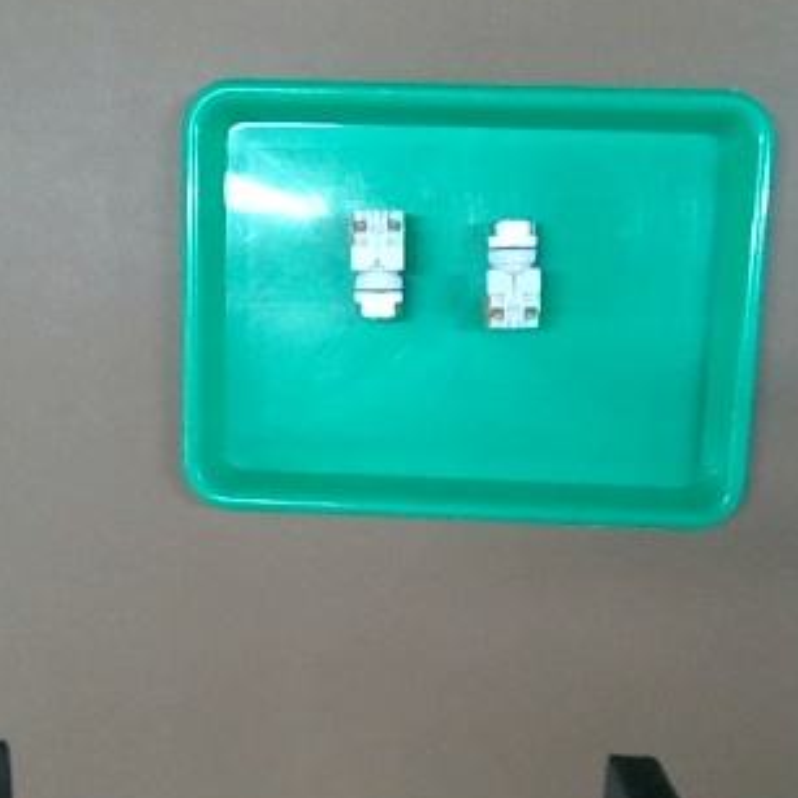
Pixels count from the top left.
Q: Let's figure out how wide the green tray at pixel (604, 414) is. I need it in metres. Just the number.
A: 0.336
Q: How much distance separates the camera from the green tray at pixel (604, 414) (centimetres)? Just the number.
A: 61.8
